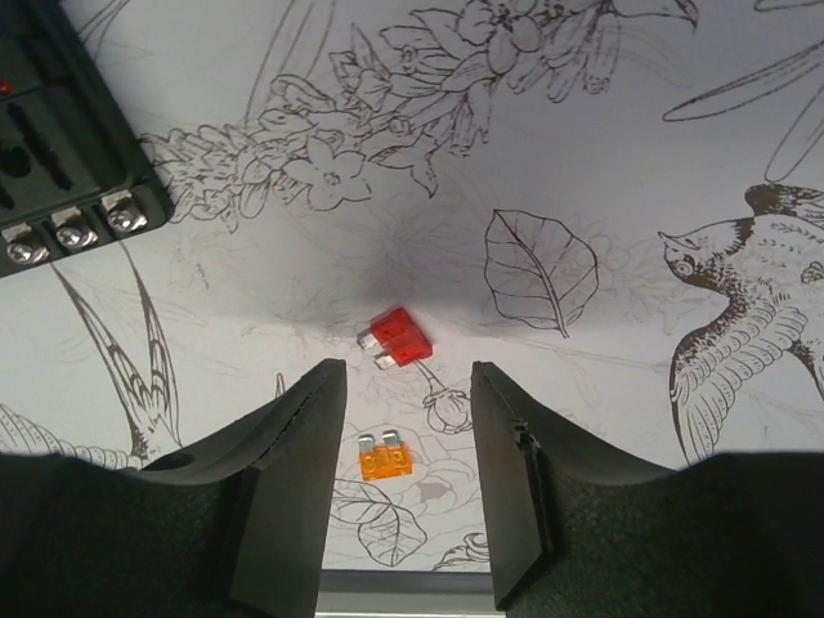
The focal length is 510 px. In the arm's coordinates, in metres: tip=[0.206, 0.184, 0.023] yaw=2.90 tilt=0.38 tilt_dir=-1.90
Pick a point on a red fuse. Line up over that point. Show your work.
Red fuse: at (393, 331)
Going straight down, the gripper lands at: (396, 348)
Error right in the image ~ 0.000 m
Error up in the image ~ 0.006 m
Image right, in the arm's axes = (cos(yaw), sin(yaw)) = (cos(2.90), sin(2.90)) = (-0.971, 0.239)
Image up, in the arm's axes = (-sin(yaw), cos(yaw)) = (-0.239, -0.971)
Move = error right * image right + error up * image up = 0.000 * (-0.971, 0.239) + 0.006 * (-0.239, -0.971) = (-0.001, -0.006) m
Goal = tip + move = (0.206, 0.184) + (-0.001, -0.006) = (0.205, 0.178) m
Length of the move = sqrt((-0.001)**2 + (-0.006)**2) = 0.006 m
Lined up before the move (within 0.02 m)? 0.006 < 0.02, so yes
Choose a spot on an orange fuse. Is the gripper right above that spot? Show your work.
Orange fuse: at (388, 460)
Going straight down, the gripper lands at: (396, 348)
Error right in the image ~ -0.005 m
Error up in the image ~ -0.051 m
Image right, in the arm's axes = (cos(yaw), sin(yaw)) = (cos(2.90), sin(2.90)) = (-0.971, 0.239)
Image up, in the arm's axes = (-sin(yaw), cos(yaw)) = (-0.239, -0.971)
Move = error right * image right + error up * image up = -0.005 * (-0.971, 0.239) + (-0.051) * (-0.239, -0.971) = (0.017, 0.048) m
Goal = tip + move = (0.206, 0.184) + (0.017, 0.048) = (0.223, 0.232) m
Length of the move = sqrt(0.017**2 + 0.048**2) = 0.051 m
Lined up (within 0.02 m)? 0.051 >= 0.02, so no
